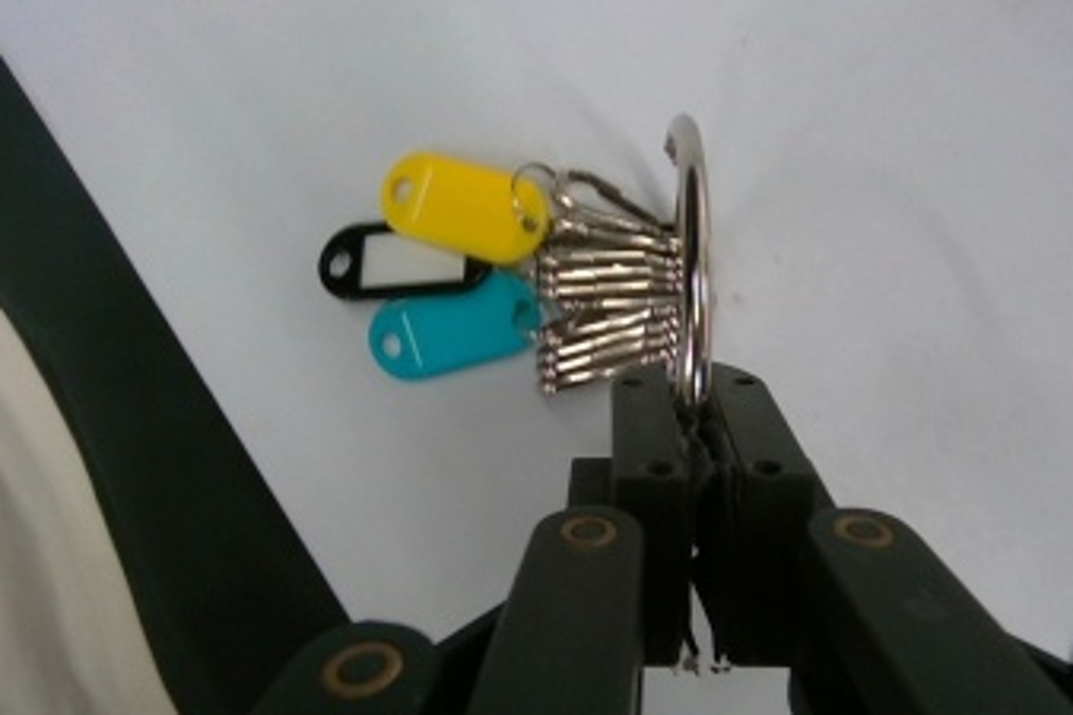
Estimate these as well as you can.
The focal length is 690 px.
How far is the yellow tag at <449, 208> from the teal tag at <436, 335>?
3.3 cm.

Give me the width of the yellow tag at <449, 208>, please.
2.1 cm.

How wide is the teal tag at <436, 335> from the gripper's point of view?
1.9 cm.

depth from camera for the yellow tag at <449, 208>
17.1 cm.

